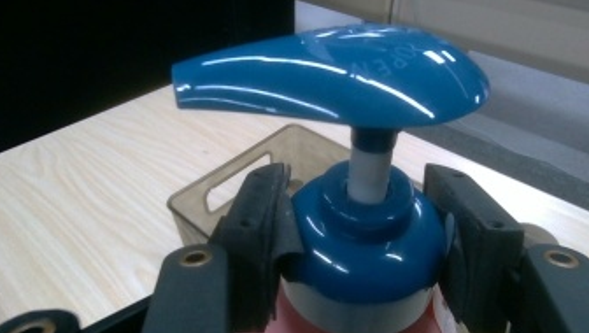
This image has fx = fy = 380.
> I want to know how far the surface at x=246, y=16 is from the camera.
1433 millimetres.
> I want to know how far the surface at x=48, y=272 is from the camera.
351 millimetres.
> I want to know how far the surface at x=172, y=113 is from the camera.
554 millimetres.
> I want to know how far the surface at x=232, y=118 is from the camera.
542 millimetres.
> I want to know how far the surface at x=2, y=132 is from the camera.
934 millimetres.
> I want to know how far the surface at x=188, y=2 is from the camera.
1251 millimetres.
